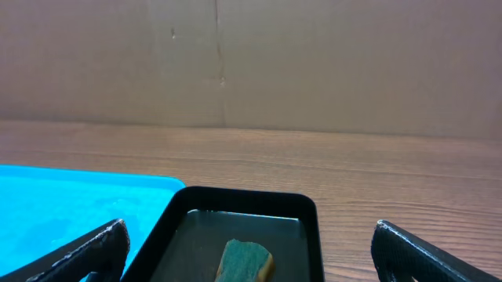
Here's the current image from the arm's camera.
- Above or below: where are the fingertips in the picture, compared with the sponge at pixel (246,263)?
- The fingertips appear above the sponge at pixel (246,263) in the picture.
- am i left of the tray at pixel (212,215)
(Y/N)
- N
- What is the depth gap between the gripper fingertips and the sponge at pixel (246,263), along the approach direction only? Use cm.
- Approximately 11cm.
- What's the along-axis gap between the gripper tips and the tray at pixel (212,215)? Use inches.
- Estimated 8in.
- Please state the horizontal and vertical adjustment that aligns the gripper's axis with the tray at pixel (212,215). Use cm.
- You'd move 5cm to the left and 18cm down.
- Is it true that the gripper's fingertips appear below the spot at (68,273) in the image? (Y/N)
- N.
